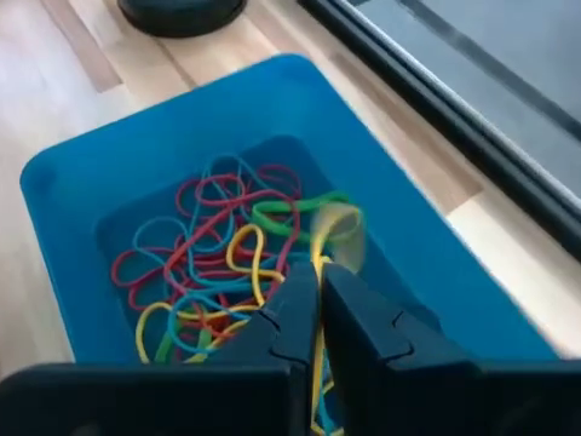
Query: What's the camera depth reading for the spot at pixel (200, 225)?
(A) 26.9 cm
(B) 50.3 cm
Result: (A) 26.9 cm
Query: I need to know which is nearer the camera, the spot at pixel (286, 222) or the spot at pixel (374, 61).
(A) the spot at pixel (286, 222)
(B) the spot at pixel (374, 61)
Result: (A) the spot at pixel (286, 222)
Query: distance camera the spot at pixel (499, 193)
(A) 13.8 cm
(B) 3.1 cm
(C) 28.9 cm
(D) 6.6 cm
Result: (C) 28.9 cm
Query: Guess how far the spot at pixel (546, 279) is from the lens.
(A) 55.4 cm
(B) 80.9 cm
(C) 26.0 cm
(D) 37.9 cm
Result: (C) 26.0 cm
Query: How far does the camera sit from the spot at pixel (120, 158)?
(A) 14.8 cm
(B) 70.1 cm
(C) 24.8 cm
(D) 41.7 cm
Result: (C) 24.8 cm
Query: Kindly provide the distance between the spot at pixel (499, 193) and the spot at pixel (374, 61).
(A) 9.7 cm
(B) 15.1 cm
Result: (B) 15.1 cm
Query: Is the spot at pixel (564, 271) less than 40 cm away from where the picture was taken?
(A) No
(B) Yes
Result: (B) Yes
